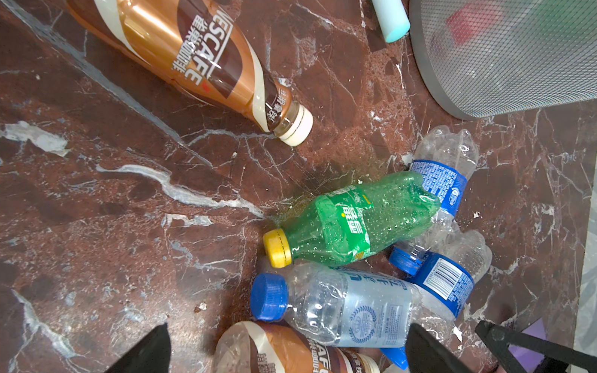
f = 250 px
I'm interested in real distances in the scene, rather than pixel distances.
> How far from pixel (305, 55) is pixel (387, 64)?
I get 10.7 centimetres.
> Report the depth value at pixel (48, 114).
It's about 15.8 centimetres away.
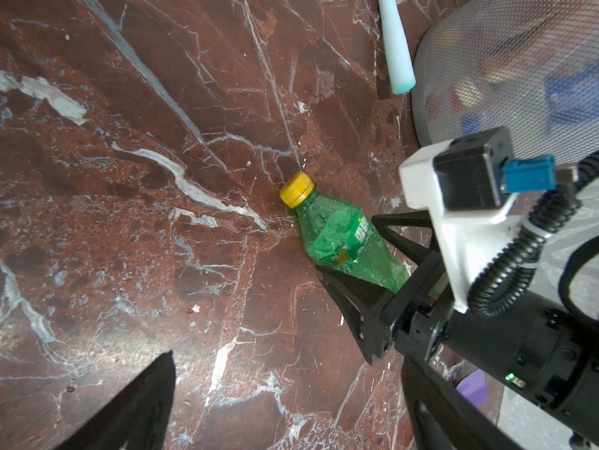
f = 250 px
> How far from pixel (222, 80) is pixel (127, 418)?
I get 20.7 centimetres.
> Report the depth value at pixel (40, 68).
It's about 13.9 centimetres away.
